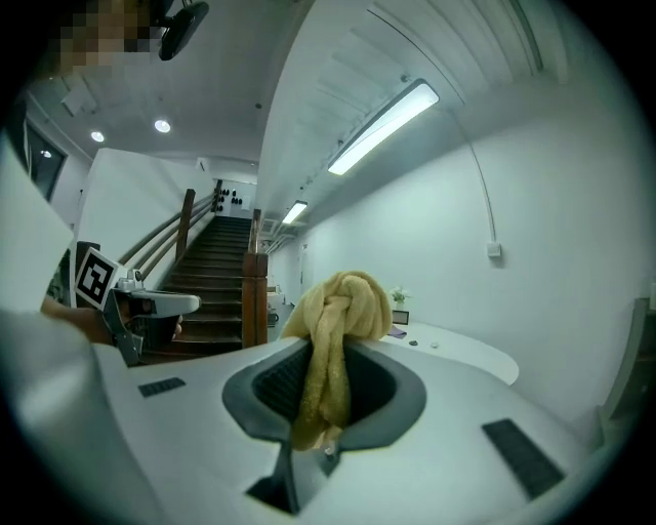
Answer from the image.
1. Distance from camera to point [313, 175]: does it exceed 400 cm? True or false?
false
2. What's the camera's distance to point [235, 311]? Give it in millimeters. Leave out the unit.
1817
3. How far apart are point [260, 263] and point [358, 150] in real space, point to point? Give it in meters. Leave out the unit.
1.207
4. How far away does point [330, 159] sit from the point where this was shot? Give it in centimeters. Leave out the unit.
176.5
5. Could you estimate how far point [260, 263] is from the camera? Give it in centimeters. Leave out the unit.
95.3
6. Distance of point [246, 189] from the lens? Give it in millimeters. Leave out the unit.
4414
